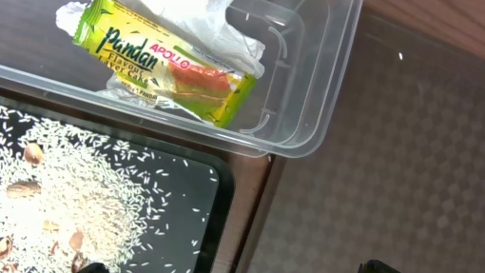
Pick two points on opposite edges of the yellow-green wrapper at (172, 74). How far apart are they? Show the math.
Physical size ~ 13.3 cm
Opposite edges: (80, 22), (237, 110)
Size in the image = sqrt((237 - 80)**2 + (110 - 22)**2) = 180 px
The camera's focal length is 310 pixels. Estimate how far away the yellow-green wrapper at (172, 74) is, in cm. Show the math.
Distance = focal length * physical size / size in the image = 310 * 13.3 / 180 = 22.9 cm
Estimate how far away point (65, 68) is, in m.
0.267
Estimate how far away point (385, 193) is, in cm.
31.1
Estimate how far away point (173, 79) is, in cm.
25.1
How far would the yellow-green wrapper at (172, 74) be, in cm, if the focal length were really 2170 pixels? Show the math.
Distance = focal length * physical size / size in the image = 2170 * 13.3 / 180 = 160.3 cm
